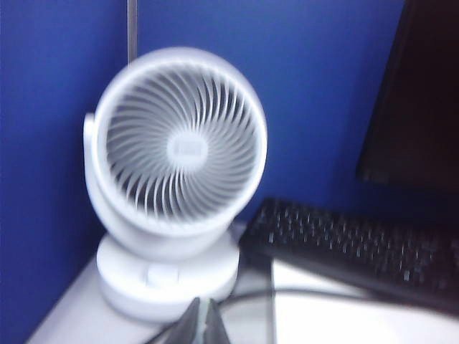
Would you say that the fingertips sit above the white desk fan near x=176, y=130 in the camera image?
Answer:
no
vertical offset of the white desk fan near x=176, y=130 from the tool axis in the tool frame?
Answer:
down by 50 millimeters
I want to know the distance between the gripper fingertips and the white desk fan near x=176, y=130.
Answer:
273 millimeters
